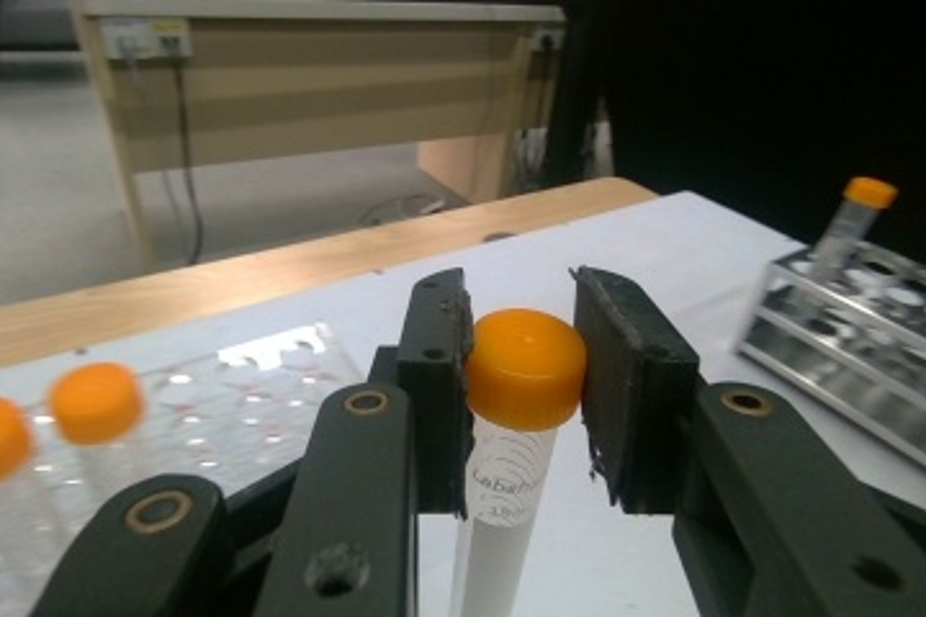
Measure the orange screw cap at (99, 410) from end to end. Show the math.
Actual span ≈ 2.0 cm
Opposite edges: (85, 369), (108, 437)
Span in the image = √((108 - 85)² + (437 - 369)²) = 72 px
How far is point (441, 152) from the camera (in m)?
2.20
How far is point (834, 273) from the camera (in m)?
0.34
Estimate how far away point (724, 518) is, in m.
0.07
